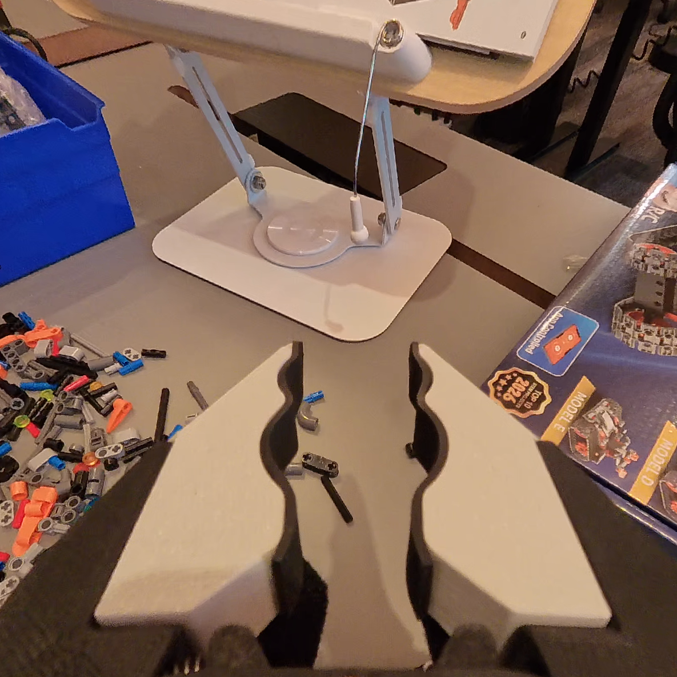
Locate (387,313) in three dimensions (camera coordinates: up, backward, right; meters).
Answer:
(0.015, -0.351, 0.038)

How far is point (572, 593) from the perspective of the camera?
6.0cm

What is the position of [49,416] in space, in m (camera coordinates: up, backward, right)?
(-0.052, -0.296, -0.182)

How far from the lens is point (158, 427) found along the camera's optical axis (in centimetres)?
28.6

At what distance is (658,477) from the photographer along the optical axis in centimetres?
19.4

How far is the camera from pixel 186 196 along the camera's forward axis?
47.2 cm

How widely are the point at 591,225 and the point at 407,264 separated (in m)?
0.182

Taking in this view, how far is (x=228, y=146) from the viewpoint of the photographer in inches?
15.97

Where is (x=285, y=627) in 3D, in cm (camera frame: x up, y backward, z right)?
(-14.2, -20.9, -2.6)

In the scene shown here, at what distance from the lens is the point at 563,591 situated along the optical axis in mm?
60

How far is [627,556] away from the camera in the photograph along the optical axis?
65 millimetres

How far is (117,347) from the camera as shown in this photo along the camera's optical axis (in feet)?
1.114

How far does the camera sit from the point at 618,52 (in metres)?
1.612
